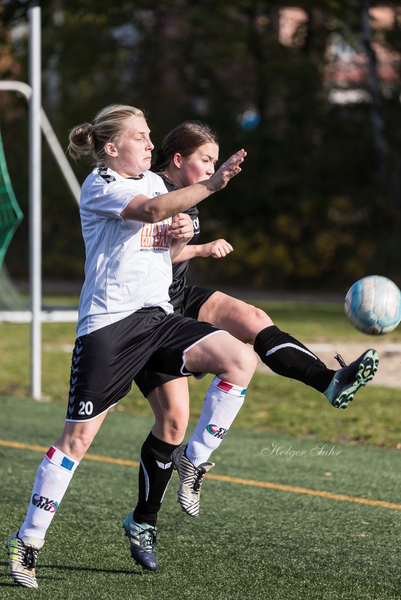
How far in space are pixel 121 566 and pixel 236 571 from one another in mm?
560

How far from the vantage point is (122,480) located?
11.6 metres

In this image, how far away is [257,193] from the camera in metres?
47.4

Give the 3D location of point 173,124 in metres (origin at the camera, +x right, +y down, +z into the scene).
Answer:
(-0.77, -5.11, 49.47)

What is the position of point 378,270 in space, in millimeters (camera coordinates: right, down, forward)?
(4609, -759, 43906)

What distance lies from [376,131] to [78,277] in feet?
44.7

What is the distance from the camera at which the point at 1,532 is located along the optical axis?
893 centimetres

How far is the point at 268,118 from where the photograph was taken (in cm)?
4859

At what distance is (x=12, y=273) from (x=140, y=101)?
26.3 feet

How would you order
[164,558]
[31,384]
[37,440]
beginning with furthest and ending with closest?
1. [31,384]
2. [37,440]
3. [164,558]

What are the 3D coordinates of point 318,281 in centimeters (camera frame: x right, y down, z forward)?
(320, -49, 4603)

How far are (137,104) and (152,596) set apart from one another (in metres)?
44.1

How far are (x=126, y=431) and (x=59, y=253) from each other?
3956 cm

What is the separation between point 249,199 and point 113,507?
37.6 m

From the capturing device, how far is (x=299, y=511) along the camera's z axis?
10.1 metres

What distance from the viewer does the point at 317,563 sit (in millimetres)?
8141

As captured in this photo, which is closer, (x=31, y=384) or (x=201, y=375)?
(x=201, y=375)

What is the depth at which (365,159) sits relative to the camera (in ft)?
150

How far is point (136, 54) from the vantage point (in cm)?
5087

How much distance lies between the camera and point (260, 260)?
4653 cm

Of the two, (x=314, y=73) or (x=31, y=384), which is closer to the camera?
(x=31, y=384)

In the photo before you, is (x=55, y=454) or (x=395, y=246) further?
(x=395, y=246)

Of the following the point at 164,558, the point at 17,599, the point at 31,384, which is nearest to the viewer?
the point at 17,599
